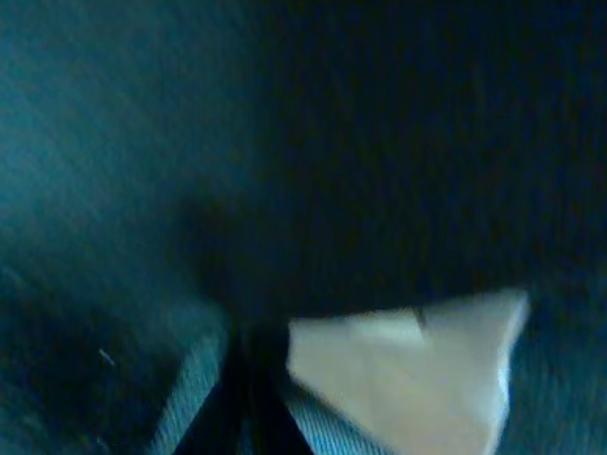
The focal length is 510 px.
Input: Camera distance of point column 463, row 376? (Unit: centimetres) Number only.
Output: 13.1
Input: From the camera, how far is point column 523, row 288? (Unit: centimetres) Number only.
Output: 12.4
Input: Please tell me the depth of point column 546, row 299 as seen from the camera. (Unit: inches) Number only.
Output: 4.9
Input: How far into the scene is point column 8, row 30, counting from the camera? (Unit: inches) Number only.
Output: 3.8
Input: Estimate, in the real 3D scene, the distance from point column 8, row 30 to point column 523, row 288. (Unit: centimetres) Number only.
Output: 12.6
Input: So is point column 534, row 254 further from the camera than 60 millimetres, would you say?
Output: yes
